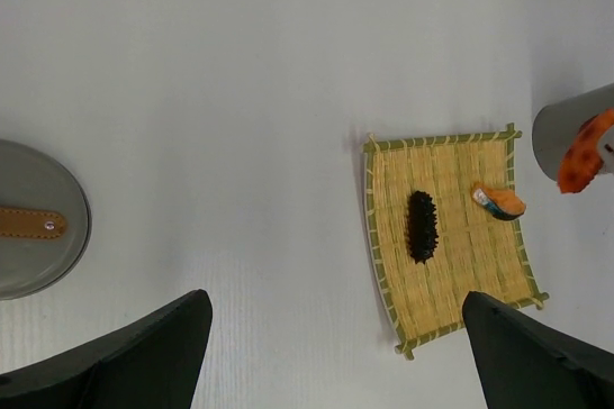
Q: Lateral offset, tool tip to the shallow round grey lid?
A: Just about 8.6 inches left.
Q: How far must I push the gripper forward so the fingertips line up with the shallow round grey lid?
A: The shallow round grey lid is 5.6 inches ahead.
